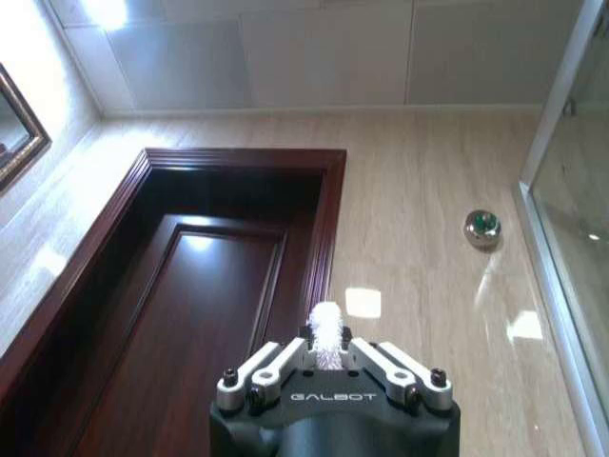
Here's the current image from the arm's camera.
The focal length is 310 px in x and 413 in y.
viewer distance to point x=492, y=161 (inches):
39.4
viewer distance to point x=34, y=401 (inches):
31.7
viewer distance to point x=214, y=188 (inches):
46.6
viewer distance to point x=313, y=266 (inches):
33.5
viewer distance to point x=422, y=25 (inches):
40.5
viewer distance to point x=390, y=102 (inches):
46.9
